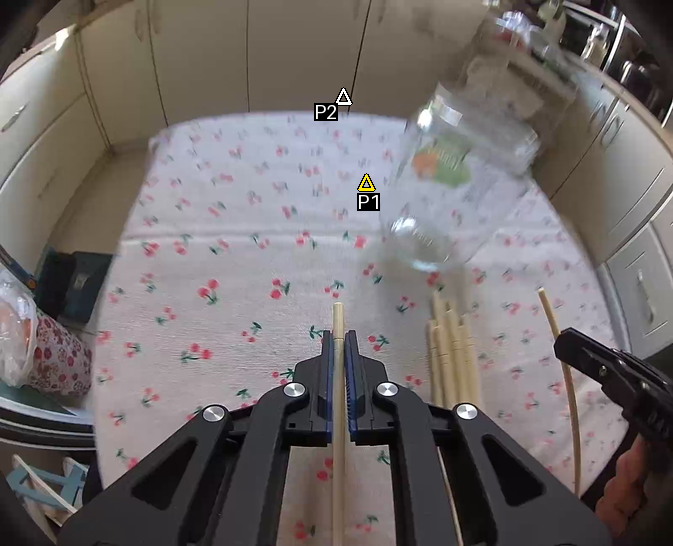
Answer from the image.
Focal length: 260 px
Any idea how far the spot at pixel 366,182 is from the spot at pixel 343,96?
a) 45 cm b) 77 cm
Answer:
b
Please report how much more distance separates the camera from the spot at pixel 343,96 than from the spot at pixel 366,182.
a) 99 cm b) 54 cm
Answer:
b
